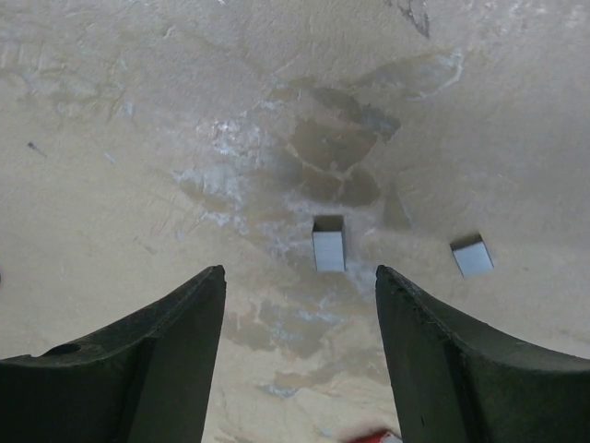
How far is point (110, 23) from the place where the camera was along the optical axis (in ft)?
0.455

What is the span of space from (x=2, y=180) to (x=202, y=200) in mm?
95

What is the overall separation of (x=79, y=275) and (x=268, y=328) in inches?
4.01

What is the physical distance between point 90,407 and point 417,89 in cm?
12.6

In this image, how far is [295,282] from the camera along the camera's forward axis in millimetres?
188

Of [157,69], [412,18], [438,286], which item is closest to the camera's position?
[412,18]

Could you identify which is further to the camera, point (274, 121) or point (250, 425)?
point (250, 425)

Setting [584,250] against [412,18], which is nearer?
[412,18]

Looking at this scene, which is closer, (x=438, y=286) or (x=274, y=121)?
(x=274, y=121)

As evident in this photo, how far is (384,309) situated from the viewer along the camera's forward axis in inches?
5.27

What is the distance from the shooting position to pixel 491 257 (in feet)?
0.538

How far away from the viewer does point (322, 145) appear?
15.0cm

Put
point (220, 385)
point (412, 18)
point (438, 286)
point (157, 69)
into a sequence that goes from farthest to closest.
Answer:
point (220, 385) > point (438, 286) > point (157, 69) > point (412, 18)

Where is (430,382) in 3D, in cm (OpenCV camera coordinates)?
(2.9, 3.5, 8.6)

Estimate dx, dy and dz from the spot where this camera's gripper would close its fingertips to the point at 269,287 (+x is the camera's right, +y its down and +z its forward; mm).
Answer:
(-13, 3, 44)

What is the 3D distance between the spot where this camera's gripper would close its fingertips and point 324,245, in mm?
28

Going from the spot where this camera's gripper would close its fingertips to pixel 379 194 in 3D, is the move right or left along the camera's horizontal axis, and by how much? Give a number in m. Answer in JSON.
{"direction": "right", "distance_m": 0.032}

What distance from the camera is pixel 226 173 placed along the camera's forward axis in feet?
0.534

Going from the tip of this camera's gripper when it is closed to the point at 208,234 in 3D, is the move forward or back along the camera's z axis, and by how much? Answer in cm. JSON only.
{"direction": "forward", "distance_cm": 3.3}

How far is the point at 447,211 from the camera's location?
0.512 feet

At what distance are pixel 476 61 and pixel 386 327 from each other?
9.0 centimetres

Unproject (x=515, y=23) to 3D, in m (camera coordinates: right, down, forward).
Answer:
(0.067, -0.060, 0.119)

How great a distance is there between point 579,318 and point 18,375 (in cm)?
20.5

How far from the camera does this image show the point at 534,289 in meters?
0.169

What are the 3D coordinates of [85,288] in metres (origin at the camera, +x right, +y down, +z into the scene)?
(-0.111, 0.036, 0.213)

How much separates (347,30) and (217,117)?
56 mm

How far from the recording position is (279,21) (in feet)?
0.425
